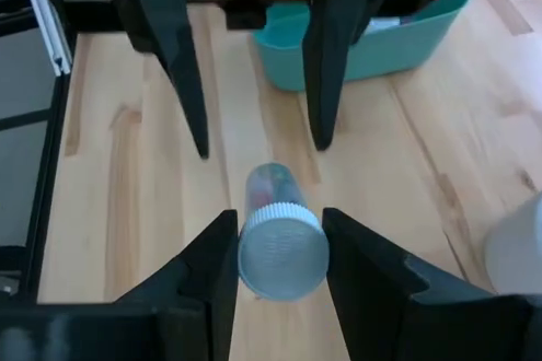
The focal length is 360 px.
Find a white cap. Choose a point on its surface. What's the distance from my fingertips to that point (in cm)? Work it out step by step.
Where the fingertips would meet: at (287, 228), depth ≈ 10.9 cm
White cap: at (283, 246), depth ≈ 9.4 cm
Ahead = object depth - fingertip depth = 9.4 - 10.9 = -1.5 cm
Right of the fingertips ≈ -0.3 cm
Down from the fingertips ≈ 0.2 cm
Straight-line distance = √(ahead² + right² + down²) = √((-1.5)² + (-0.3)² + 0.2²) = 1.5 cm
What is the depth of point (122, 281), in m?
0.316
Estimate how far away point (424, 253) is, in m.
0.291
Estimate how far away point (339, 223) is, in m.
0.093
